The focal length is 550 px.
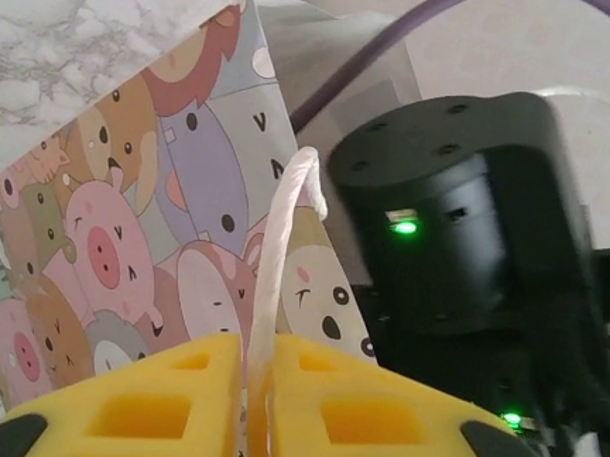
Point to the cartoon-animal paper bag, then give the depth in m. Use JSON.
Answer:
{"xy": [154, 220], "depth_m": 0.199}

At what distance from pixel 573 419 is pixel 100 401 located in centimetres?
15.5

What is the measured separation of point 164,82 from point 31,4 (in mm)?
309

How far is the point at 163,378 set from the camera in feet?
0.243

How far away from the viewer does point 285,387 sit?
75 mm

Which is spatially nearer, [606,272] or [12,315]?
[606,272]

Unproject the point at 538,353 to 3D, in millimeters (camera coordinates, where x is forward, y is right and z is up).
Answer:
(173, 69, -37)

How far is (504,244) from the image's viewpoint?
167 millimetres

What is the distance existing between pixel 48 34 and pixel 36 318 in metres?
0.252

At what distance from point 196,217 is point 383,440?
0.124 meters

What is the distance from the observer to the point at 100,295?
234mm

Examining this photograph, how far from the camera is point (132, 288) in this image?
0.718 ft

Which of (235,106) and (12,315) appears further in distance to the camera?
(12,315)

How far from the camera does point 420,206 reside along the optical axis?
158mm

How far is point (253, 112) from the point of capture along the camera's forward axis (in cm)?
15.8

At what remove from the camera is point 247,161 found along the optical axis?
165 millimetres

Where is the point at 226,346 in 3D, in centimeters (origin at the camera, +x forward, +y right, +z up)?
(8.5, -1.2, -1.8)

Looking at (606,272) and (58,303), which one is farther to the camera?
(58,303)
